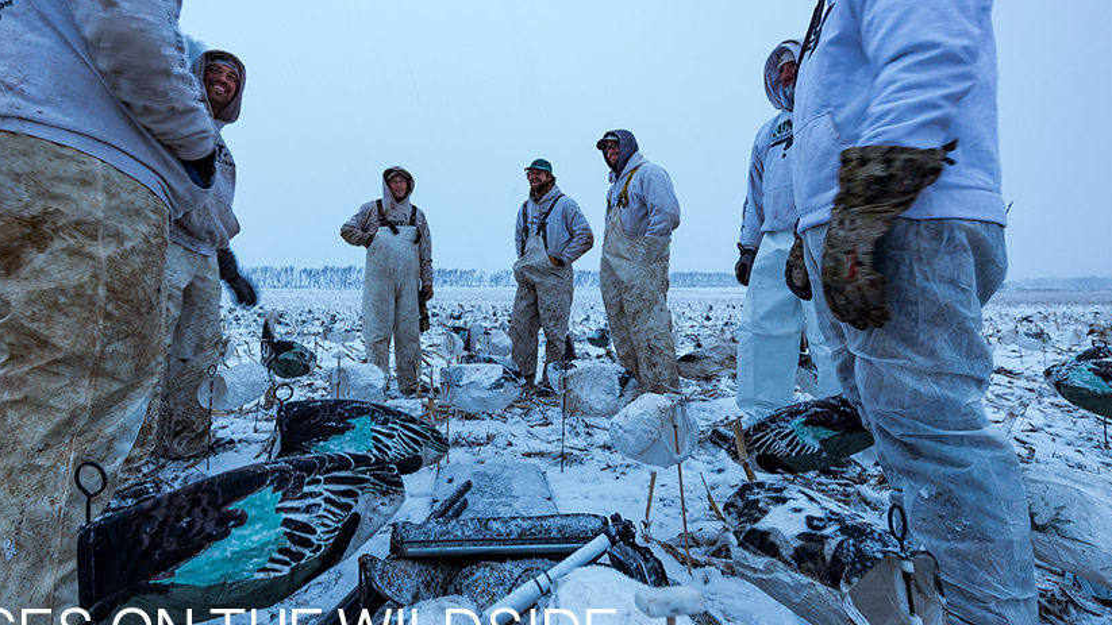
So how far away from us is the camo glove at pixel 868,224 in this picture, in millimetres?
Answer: roughly 1082 millimetres
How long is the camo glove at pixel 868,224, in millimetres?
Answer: roughly 317 millimetres
